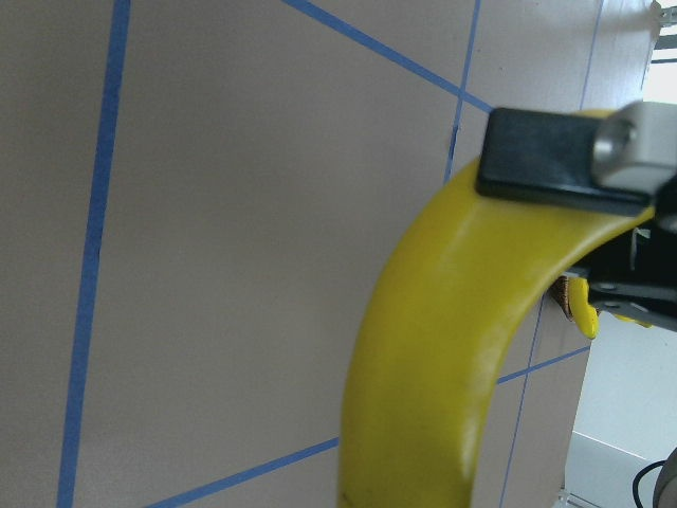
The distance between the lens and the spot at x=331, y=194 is 45 cm.
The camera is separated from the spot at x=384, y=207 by 51 cm.
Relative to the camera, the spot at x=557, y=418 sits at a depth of 110 cm.
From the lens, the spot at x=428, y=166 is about 55 cm away.
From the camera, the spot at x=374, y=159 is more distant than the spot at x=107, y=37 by 20 cm.
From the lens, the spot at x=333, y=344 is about 49 cm away.
